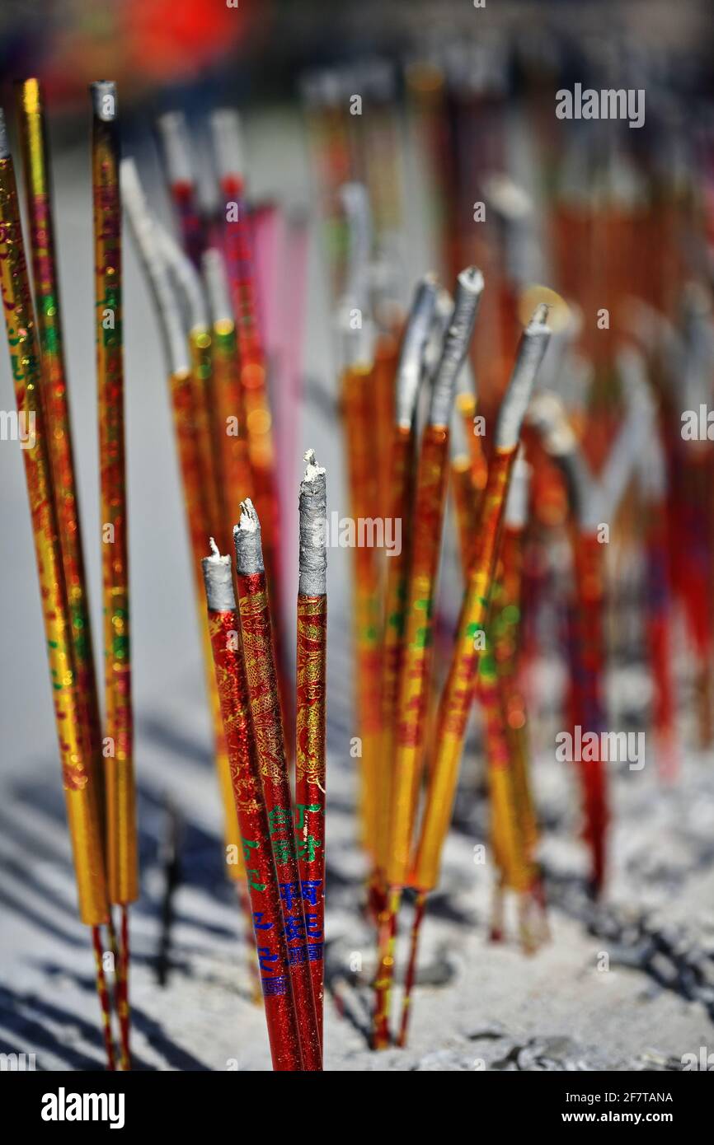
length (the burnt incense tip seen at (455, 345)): 0.06 metres.
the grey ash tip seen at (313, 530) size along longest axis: 0.05 metres.
